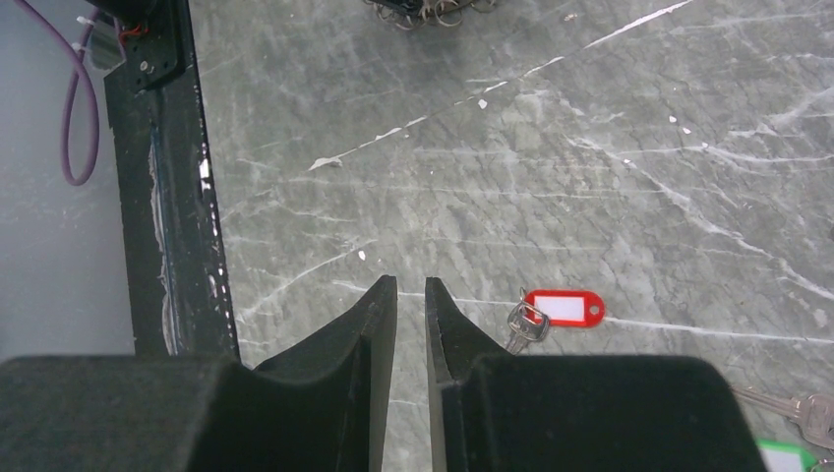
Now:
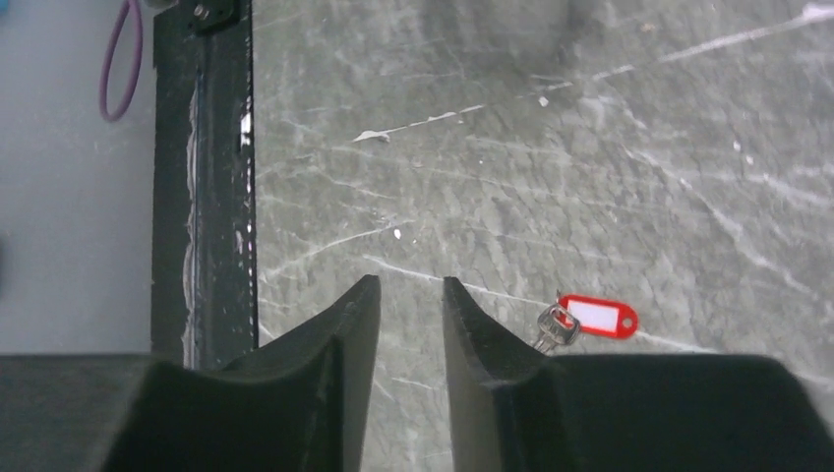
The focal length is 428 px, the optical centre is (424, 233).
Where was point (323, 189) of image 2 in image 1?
[285, 222]
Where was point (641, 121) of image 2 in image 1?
[578, 108]
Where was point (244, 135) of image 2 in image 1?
[204, 180]
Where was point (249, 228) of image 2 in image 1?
[220, 271]
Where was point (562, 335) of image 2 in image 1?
[533, 332]
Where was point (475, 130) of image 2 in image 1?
[421, 142]
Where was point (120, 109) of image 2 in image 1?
[85, 173]
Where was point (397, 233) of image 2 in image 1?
[362, 254]
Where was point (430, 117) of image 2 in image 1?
[377, 136]
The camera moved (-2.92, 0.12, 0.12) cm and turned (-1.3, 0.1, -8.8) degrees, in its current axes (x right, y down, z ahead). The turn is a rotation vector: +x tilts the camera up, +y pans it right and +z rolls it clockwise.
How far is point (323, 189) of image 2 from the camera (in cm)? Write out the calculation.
Match in image 1: (285, 222)
Lens distortion: small
Without the rotation = (285, 222) rotated by (1.3, -0.1, 8.8) degrees = (288, 191)
Shift in x = 288 - 323 = -35 px
Pixels from centre = 288 - 424 = -136 px
Depth = (focal length * move right - pixels from centre * move ahead) / shift = (428 * (-2.92) - (-136) * 0.12) / (-35) = (-1249.76 - (-16.32)) / (-35) = -1233.44 / (-35) = 35.2 cm
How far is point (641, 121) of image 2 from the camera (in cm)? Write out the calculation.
Match in image 1: (578, 108)
Lens distortion: small
Without the rotation = (578, 108) rotated by (1.3, -0.1, 8.8) degrees = (596, 123)
Shift in x = 596 - 641 = -45 px
Pixels from centre = 596 - 424 = 172 px
Depth = (focal length * move right - pixels from centre * move ahead) / shift = (428 * (-2.92) - 172 * 0.12) / (-45) = (-1249.76 - 20.64) / (-45) = -1270.4 / (-45) = 28.2 cm
